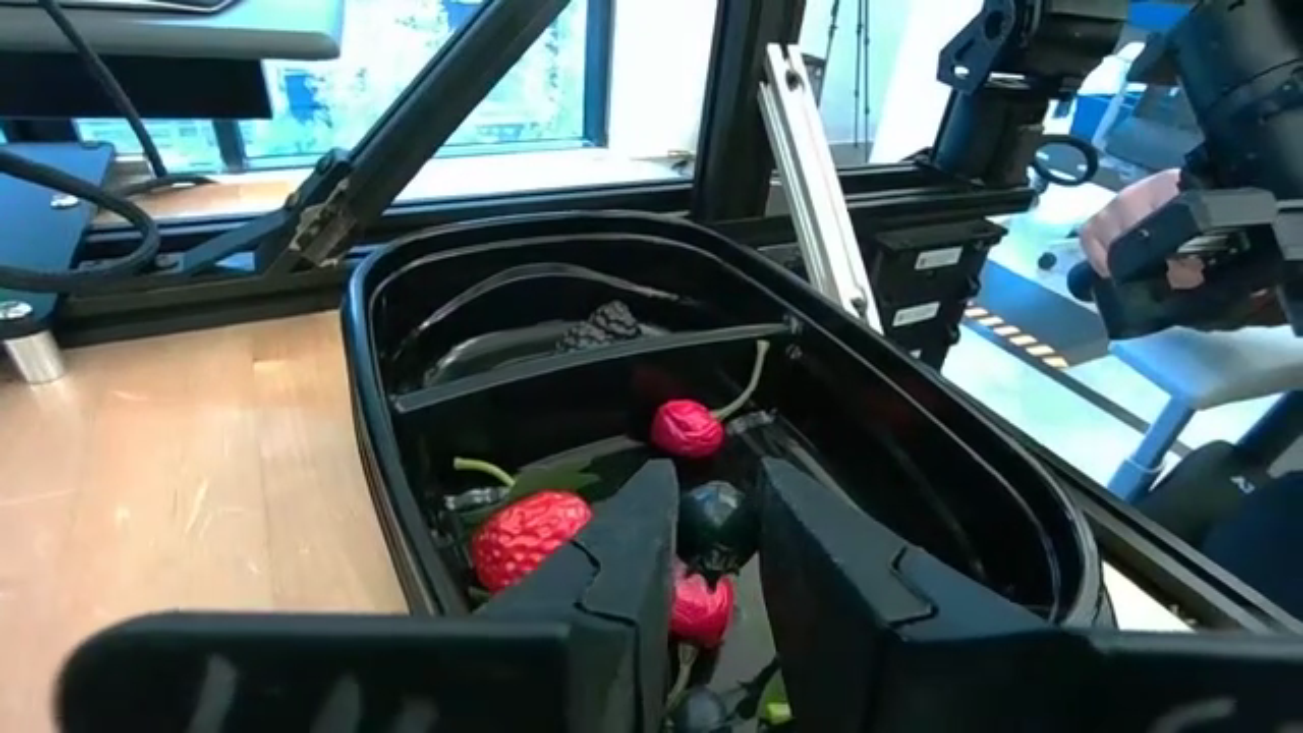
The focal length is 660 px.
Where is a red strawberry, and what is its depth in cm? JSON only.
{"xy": [536, 526], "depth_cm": 16.0}
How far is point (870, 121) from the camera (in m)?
3.096
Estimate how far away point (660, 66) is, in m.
2.910
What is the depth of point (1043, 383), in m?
1.801
